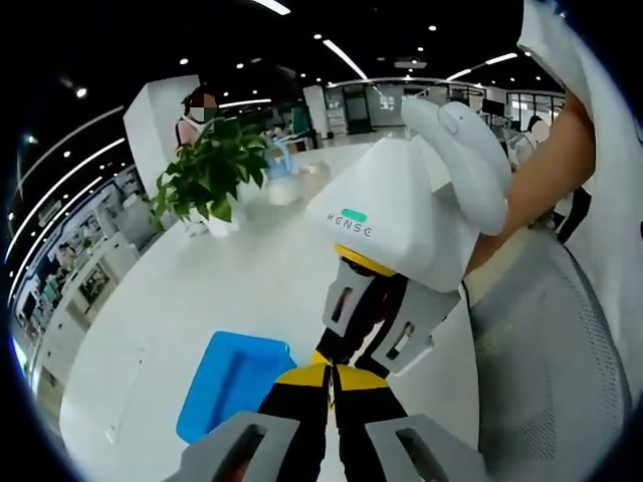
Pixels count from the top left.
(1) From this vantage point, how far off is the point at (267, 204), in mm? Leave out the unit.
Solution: 720
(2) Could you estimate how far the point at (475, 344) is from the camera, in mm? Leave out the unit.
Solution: 229
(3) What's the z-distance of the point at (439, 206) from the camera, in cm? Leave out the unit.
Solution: 6.4
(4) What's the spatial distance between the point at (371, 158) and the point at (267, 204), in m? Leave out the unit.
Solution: 0.716
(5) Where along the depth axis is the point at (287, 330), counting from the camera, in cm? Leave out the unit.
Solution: 30.8
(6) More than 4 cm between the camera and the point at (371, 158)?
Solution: yes
